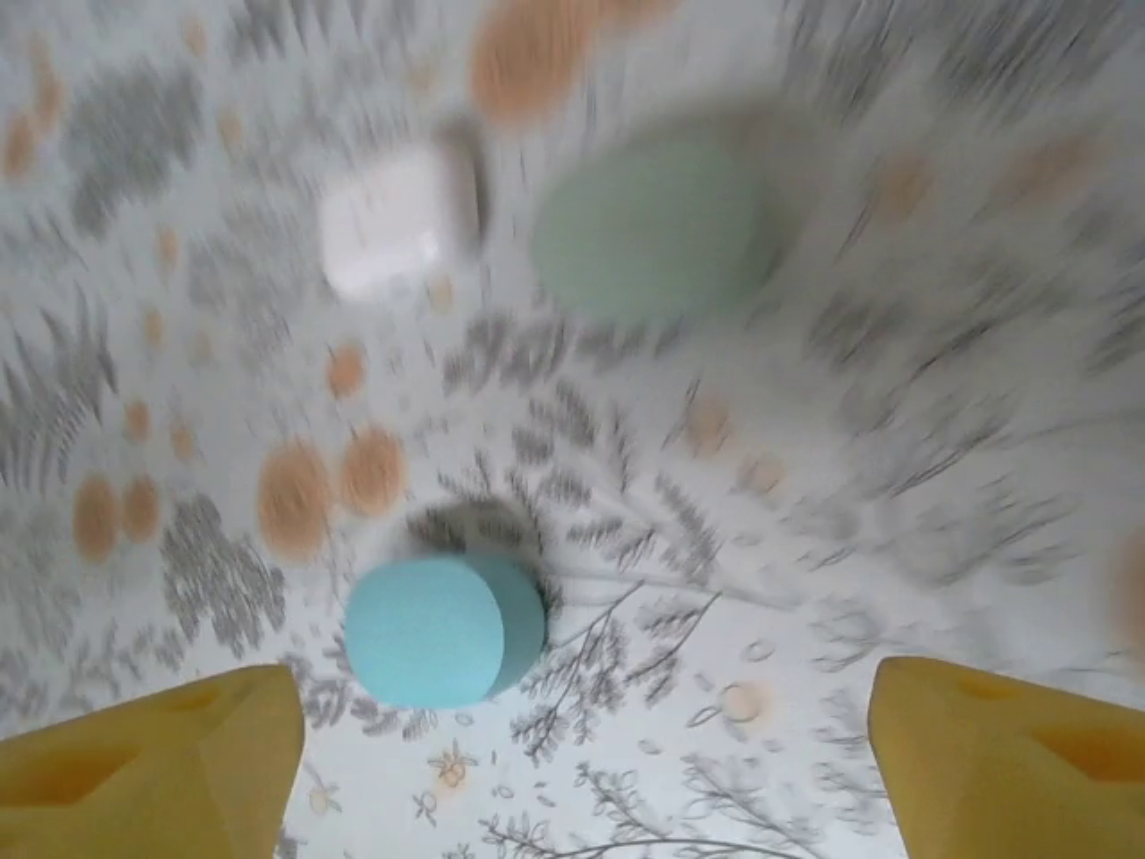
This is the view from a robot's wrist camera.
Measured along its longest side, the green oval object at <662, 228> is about 5.9cm.
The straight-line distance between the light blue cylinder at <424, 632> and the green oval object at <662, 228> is 12.0cm.
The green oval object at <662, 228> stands 2.3cm high.
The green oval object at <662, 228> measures 4.2cm across.
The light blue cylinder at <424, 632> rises 2.6cm from the table.
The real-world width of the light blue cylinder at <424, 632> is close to 3.9cm.
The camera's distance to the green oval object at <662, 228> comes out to 16.2cm.
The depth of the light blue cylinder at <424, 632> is 18.6cm.
